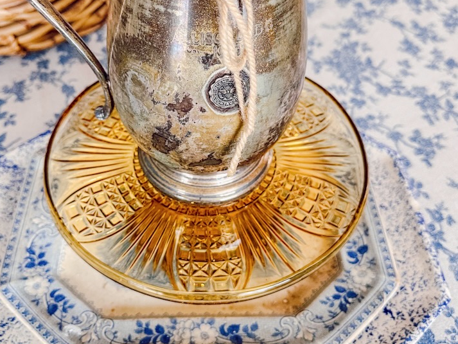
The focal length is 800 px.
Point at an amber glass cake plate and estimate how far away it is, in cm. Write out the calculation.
Position in the image: (208, 232)
Edges: (52, 208), (363, 203)
Size in pixels = √((363 − 52)² + (208 − 203)²) = 311 px
Actual size ≈ 23.2 cm
Depth = focal length × actual size ÷ size in pixels = 800 × 23.2 ÷ 311 = 59.7 cm
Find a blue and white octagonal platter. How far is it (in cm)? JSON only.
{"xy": [186, 341], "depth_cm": 55.4}
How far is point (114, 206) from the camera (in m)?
0.606
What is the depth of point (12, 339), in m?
0.548
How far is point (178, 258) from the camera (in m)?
0.569
